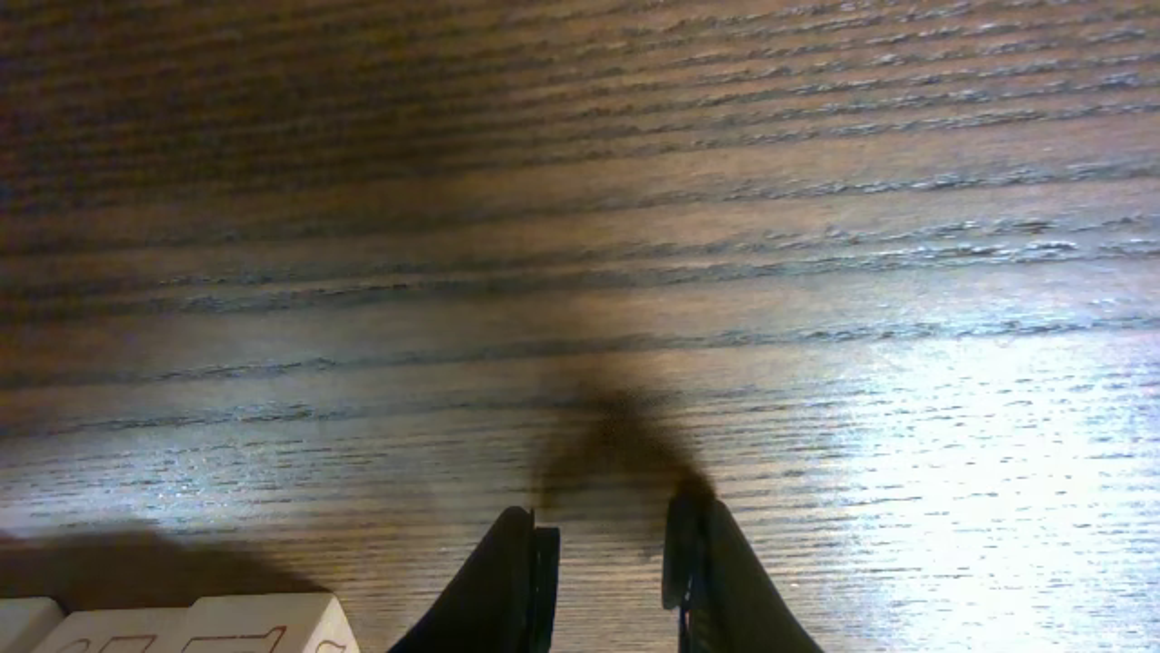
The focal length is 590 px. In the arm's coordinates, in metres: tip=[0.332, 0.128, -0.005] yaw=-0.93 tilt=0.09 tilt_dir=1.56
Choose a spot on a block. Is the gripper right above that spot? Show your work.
Block: at (263, 623)
Spot straight below the gripper: (576, 517)
Gap right in the image ≈ -0.057 m
Gap up in the image ≈ -0.023 m
Image right, in the arm's axes = (cos(yaw), sin(yaw)) = (cos(-0.93), sin(-0.93)) = (0.598, -0.802)
Image up, in the arm's axes = (-sin(yaw), cos(yaw)) = (0.802, 0.598)
Move = gap right * image right + gap up * image up = -0.057 * (0.598, -0.802) + (-0.023) * (0.802, 0.598) = (-0.053, 0.032) m
Target = tip + move = (0.332, 0.128) + (-0.053, 0.032) = (0.279, 0.160) m
Distance to move = sqrt((-0.053)^2 + 0.032^2) = 0.062 m
Lined up (within 0.02 m)? 0.062 >= 0.02, so no
